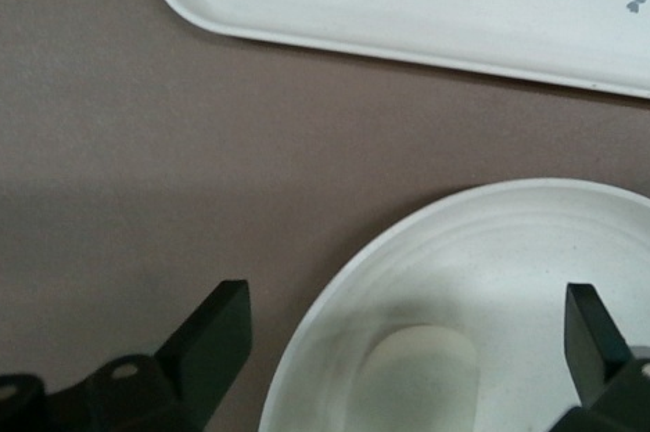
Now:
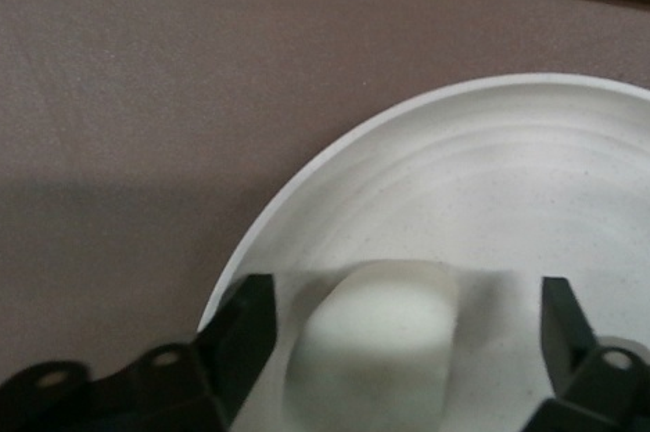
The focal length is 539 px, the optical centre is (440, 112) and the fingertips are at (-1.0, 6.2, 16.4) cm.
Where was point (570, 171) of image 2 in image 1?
[561, 246]
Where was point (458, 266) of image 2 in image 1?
[471, 327]
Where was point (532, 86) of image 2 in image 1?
[534, 188]
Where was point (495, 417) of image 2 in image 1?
out of view
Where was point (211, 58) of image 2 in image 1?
[256, 157]
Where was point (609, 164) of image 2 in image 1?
[593, 240]
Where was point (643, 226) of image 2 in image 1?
[620, 289]
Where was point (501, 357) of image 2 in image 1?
[506, 401]
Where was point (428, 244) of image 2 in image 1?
[447, 309]
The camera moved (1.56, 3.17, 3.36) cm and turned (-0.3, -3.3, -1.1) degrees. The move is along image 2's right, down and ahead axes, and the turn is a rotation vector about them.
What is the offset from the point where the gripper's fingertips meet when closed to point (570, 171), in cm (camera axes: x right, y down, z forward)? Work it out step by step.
In image 1: (561, 246)
Lens distortion: small
Without the rotation = (561, 246) rotated by (0.3, 3.3, 1.1) degrees = (591, 248)
Parallax in y = 248 - 171 = 77 px
Pixels from centre = 248 - 112 = 136 px
Depth = (focal length × move down - pixels from centre × move ahead) / parallax = (539 × 3.17 - 136 × 3.36) / 77 = (1708.63 - 456.96) / 77 = 1251.67 / 77 = 16.3 cm
Right of the camera = (x - centre x) × depth / focal length = (570 - 440) × 16.3 / 539 = 3.9 cm
Down from the camera = (y - centre y) × depth / focal length = (171 - 112) × 16.3 / 539 = 1.8 cm
From the fingertips = (right, down, depth) - fingertips = (3.9, 1.8, 16.3) - (-1.0, 6.2, 16.4) = (4.9, -4.4, -0.1) cm
Between the fingers? no
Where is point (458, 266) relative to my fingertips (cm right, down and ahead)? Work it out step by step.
In image 1: (471, 327)
Lens distortion: small
Without the rotation = (471, 327) rotated by (0.3, 3.3, 1.1) degrees = (498, 326)
Parallax in y = 326 - 266 = 60 px
Pixels from centre = 326 - 112 = 214 px
Depth = (focal length × move down - pixels from centre × move ahead) / parallax = (539 × 3.17 - 214 × 3.36) / 60 = (1708.63 - 719.04) / 60 = 989.59 / 60 = 16.5 cm
Right of the camera = (x - centre x) × depth / focal length = (458 - 440) × 16.5 / 539 = 0.6 cm
Down from the camera = (y - centre y) × depth / focal length = (266 - 112) × 16.5 / 539 = 4.7 cm
From the fingertips = (right, down, depth) - fingertips = (0.6, 4.7, 16.5) - (-1.0, 6.2, 16.4) = (1.6, -1.5, 0.1) cm
Between the fingers? maybe
